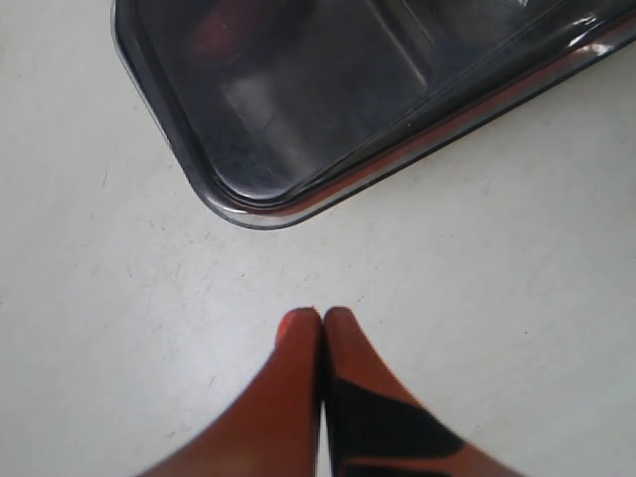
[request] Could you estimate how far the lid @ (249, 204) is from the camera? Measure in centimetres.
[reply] 22.6 centimetres.
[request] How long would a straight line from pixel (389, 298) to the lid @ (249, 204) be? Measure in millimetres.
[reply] 97 millimetres.
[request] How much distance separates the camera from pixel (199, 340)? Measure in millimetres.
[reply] 312 millimetres.
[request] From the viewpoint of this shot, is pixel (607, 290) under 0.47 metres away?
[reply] Yep.
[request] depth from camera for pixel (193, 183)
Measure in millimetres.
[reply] 235 millimetres.
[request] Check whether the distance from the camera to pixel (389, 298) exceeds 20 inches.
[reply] Nope.
